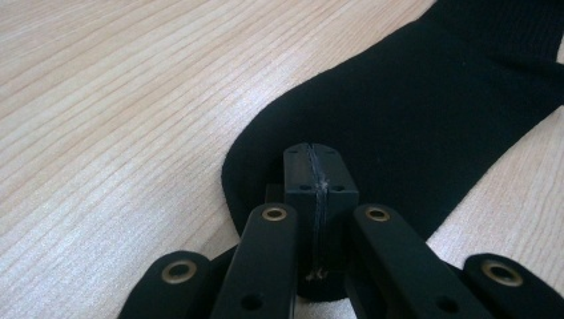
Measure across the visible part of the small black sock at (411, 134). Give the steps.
Real span: about 8.5 cm
Endpoints: (362, 53), (454, 205)
Span in pixels = sqrt((454 - 362)^2 + (205 - 53)^2) = 178 px
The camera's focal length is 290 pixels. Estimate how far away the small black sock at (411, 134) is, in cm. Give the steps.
Depth = focal length * real span / span in pixels = 290 * 8.5 / 178 = 13.8 cm
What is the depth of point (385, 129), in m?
0.126
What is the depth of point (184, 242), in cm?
9.9
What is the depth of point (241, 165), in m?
0.104
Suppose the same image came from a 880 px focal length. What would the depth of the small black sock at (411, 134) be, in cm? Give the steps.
Depth = focal length * real span / span in pixels = 880 * 8.5 / 178 = 42.0 cm
